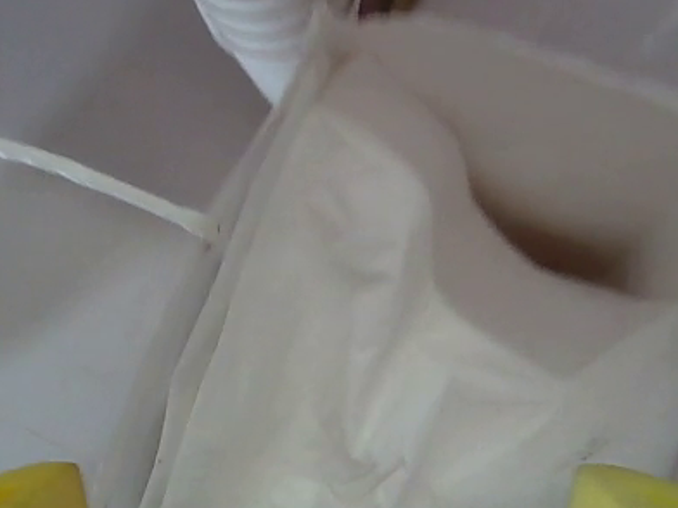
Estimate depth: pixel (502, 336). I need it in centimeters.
20.8

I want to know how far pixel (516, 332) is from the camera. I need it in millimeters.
209

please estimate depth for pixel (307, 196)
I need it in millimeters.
213

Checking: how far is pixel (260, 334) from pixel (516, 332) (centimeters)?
7.8

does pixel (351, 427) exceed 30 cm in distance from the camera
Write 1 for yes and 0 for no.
0

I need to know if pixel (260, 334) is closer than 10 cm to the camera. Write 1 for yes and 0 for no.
0

